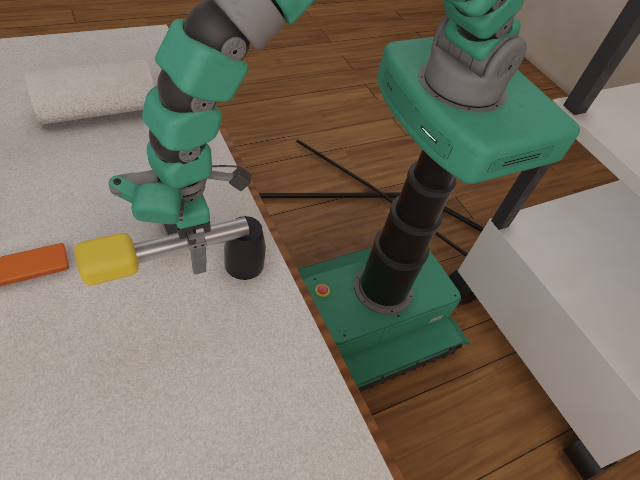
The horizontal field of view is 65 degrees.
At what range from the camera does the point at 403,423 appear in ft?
5.264

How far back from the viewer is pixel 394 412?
1.623m

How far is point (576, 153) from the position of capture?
2672 mm

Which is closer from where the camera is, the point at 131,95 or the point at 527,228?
the point at 131,95

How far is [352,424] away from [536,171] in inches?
37.94

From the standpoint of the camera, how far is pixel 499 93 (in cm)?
96.8

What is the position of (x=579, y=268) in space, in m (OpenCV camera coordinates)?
(0.819, 0.090, 1.569)

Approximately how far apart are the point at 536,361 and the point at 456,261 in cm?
56.2

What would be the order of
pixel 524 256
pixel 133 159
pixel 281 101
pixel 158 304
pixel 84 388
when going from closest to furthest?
1. pixel 84 388
2. pixel 158 304
3. pixel 133 159
4. pixel 524 256
5. pixel 281 101

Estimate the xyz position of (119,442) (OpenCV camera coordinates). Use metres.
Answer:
(-0.305, 0.308, 0.757)

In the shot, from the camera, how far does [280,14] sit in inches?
21.93

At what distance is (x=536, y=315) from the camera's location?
1.566 m

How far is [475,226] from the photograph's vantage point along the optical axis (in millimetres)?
2190

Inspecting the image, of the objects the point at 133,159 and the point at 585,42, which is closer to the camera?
the point at 133,159

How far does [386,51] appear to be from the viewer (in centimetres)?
108.3

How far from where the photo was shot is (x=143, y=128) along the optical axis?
3.949ft

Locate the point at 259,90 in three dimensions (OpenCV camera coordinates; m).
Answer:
(-0.318, -0.786, 2.613)

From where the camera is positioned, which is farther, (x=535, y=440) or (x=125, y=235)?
(x=535, y=440)

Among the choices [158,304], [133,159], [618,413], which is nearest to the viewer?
[158,304]

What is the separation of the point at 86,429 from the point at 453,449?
118.8 cm

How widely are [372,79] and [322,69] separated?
0.290m

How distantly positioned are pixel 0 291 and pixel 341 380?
625 mm

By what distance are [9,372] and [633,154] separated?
4.532ft
